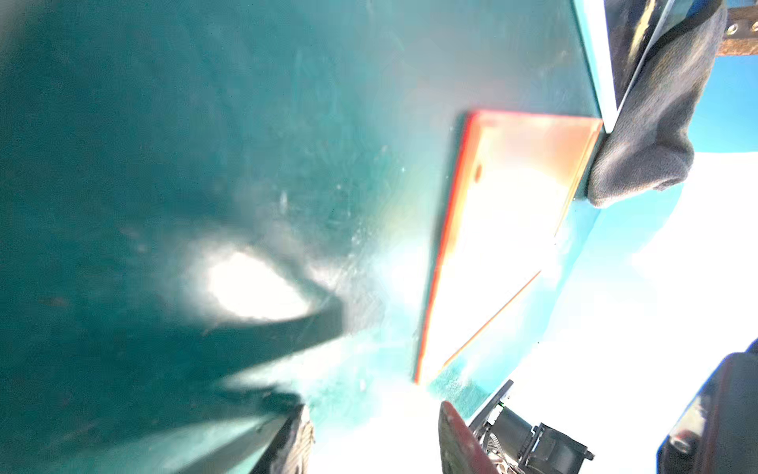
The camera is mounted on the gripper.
- Hey, is the grey cloth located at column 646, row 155 within 32 in of your fingertips right now?
- Yes
